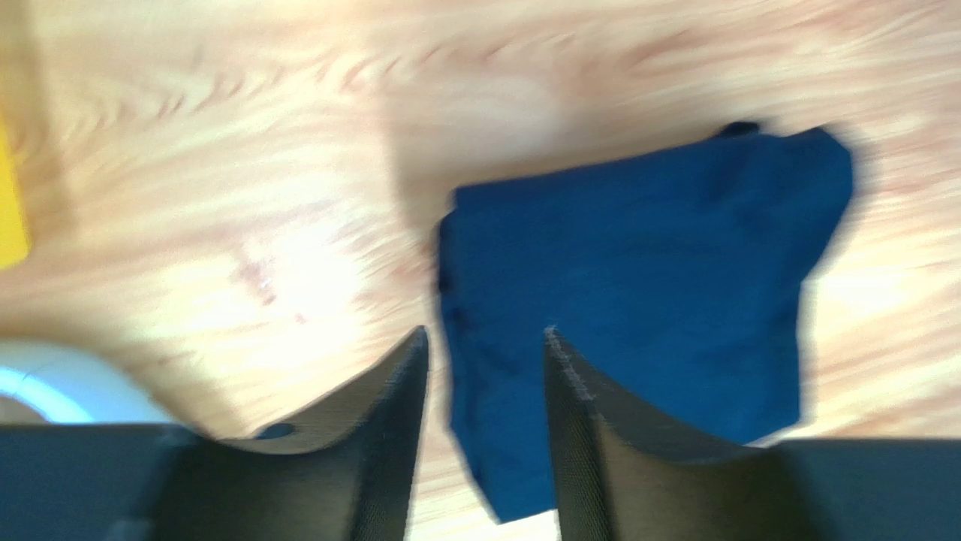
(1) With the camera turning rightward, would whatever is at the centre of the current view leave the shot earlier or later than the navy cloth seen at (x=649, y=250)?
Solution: earlier
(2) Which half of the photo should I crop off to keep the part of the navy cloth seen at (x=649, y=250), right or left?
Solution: left
